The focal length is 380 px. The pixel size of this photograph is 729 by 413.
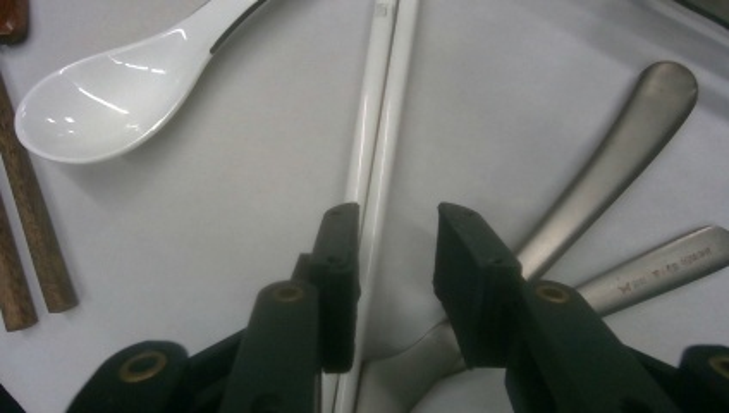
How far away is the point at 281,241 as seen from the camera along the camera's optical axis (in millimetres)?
131

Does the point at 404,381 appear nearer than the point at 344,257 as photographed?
No

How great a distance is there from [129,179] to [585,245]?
0.163 m

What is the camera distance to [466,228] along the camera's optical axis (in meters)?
0.083

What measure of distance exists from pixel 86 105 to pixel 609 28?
186mm

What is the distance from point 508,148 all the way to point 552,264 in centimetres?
4.0

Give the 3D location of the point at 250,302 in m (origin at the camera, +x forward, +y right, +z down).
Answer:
(0.129, -0.039, 0.033)

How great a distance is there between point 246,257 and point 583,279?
4.37 inches

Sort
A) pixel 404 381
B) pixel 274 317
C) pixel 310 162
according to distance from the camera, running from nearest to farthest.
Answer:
pixel 274 317
pixel 404 381
pixel 310 162

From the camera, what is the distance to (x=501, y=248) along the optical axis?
0.074 m

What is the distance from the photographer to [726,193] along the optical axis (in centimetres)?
11.6

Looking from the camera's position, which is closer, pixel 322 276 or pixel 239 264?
pixel 322 276

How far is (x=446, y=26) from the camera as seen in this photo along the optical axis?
0.450ft

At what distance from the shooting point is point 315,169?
0.439ft

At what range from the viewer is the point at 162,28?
15.2cm

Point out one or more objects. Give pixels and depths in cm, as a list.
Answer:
- fork (619, 147): 11.8 cm
- white chopsticks (379, 147): 13.2 cm

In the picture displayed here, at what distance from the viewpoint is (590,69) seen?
128mm

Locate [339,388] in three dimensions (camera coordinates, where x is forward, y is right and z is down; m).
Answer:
(0.111, -0.007, 0.054)
